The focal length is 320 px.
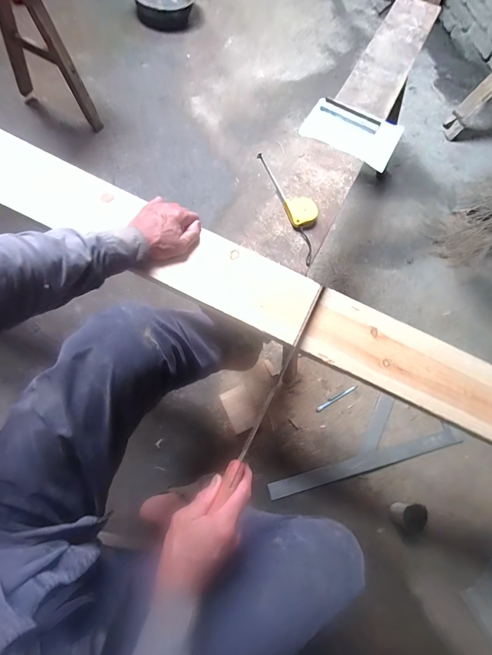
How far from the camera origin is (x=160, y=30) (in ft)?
5.577

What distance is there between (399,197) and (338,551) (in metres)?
1.265

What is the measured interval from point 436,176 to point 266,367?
44.16 inches

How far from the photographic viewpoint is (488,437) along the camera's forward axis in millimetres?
499

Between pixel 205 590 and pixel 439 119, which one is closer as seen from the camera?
pixel 205 590

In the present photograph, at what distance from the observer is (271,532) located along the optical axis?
497mm

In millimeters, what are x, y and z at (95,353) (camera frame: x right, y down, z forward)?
(-158, 28, 335)

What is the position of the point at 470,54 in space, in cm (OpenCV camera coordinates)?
(123.1, -150.0, 174.8)

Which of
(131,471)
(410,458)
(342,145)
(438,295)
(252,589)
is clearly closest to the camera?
(252,589)

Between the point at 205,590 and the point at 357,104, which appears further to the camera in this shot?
the point at 357,104

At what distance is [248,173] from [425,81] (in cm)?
114.7

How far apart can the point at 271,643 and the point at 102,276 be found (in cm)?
51.6

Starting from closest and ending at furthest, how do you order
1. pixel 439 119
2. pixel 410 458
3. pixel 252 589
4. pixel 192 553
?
pixel 192 553
pixel 252 589
pixel 410 458
pixel 439 119

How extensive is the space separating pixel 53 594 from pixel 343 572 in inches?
13.72

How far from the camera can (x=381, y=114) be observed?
779 mm

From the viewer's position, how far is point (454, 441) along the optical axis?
0.946 metres

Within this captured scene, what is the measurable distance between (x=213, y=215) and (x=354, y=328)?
33.47 inches

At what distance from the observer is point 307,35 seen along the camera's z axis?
5.579 feet

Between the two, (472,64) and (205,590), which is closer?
(205,590)

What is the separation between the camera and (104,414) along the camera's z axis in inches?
13.78

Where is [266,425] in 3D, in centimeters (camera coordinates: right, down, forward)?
(5.8, 28.6, 92.4)

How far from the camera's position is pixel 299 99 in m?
1.519

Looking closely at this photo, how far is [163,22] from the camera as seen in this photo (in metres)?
1.674
